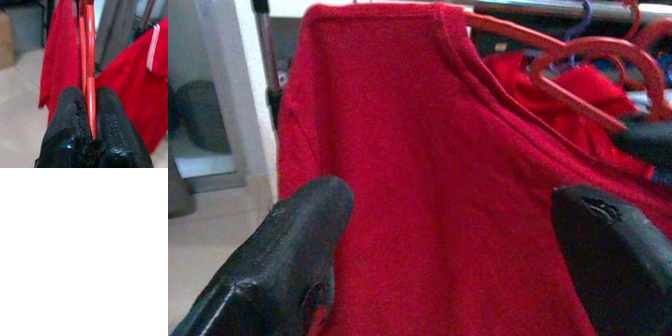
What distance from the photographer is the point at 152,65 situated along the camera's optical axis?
1.394ft

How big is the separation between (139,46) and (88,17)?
333 millimetres

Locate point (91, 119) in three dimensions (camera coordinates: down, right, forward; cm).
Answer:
(1.4, 0.3, 7.5)

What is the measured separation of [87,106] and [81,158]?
0.079 ft

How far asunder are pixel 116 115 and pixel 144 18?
0.551m

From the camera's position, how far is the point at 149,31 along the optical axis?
40.7 cm

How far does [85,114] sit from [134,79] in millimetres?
396

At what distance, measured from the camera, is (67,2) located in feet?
0.463

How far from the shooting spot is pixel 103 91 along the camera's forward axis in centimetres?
8.8

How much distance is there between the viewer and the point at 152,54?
1.368ft

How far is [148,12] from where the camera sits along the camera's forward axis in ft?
1.783

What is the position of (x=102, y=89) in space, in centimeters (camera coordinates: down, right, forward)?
(0.3, 0.9, 9.0)

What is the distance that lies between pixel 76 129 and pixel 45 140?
1.2 cm

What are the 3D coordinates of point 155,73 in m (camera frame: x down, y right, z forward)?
(-0.024, 0.163, 0.437)

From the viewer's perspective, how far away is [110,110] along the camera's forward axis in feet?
0.240

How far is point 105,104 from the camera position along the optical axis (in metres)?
0.077

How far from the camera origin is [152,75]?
1.497ft
